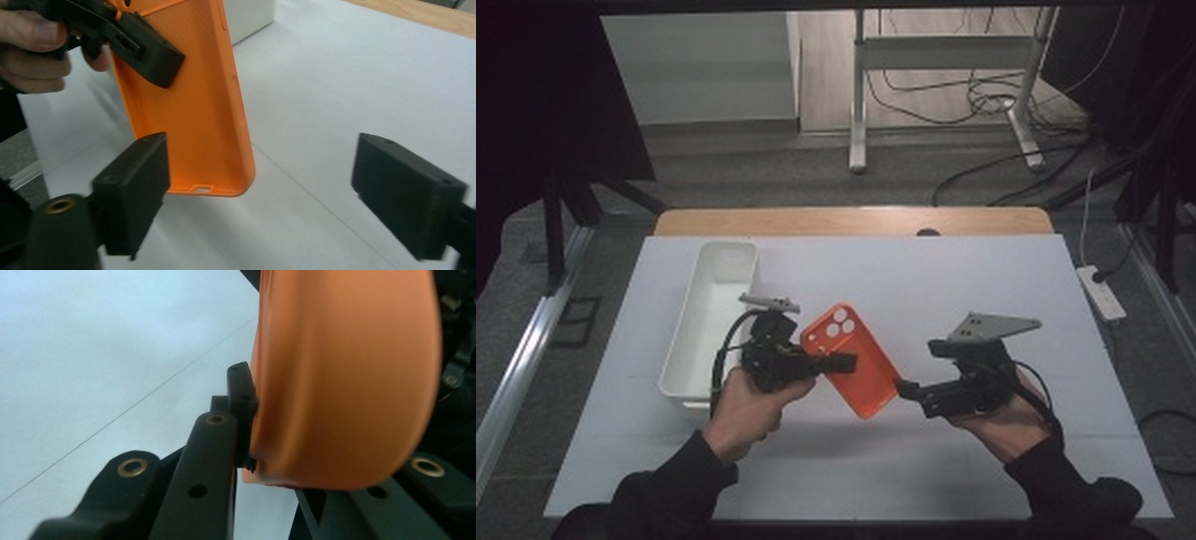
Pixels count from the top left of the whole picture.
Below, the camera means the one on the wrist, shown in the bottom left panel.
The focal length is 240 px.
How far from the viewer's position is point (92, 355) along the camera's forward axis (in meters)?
0.211

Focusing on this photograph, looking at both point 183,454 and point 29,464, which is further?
point 29,464

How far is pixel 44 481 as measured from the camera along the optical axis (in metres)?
0.154

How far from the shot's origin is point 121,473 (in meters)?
0.061

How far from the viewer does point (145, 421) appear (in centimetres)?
21.4

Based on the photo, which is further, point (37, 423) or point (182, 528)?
point (37, 423)

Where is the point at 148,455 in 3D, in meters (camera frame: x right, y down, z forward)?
(-0.025, 0.014, 0.068)

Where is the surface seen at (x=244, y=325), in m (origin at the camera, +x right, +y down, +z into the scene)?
(0.010, -0.126, 0.386)

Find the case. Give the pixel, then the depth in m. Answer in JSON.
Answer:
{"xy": [342, 376], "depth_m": 0.048}

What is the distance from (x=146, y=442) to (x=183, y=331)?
150 mm

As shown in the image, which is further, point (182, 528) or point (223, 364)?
point (223, 364)

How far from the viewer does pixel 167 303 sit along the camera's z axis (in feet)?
0.986

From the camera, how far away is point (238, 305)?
402mm

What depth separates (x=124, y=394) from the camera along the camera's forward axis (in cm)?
21.3

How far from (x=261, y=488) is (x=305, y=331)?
23.5cm

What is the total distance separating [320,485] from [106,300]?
0.272 m

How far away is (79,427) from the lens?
0.180 meters

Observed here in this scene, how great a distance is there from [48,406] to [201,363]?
156mm
